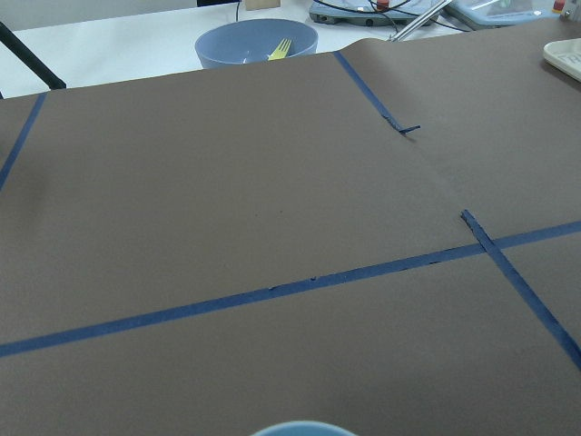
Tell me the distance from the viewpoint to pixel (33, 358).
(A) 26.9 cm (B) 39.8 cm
A
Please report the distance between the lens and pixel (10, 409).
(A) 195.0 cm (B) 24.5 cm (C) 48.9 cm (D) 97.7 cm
B
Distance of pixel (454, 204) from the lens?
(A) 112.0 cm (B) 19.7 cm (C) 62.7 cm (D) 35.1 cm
D
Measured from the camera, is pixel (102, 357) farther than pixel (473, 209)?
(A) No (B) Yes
A
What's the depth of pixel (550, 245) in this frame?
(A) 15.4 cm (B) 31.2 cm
B
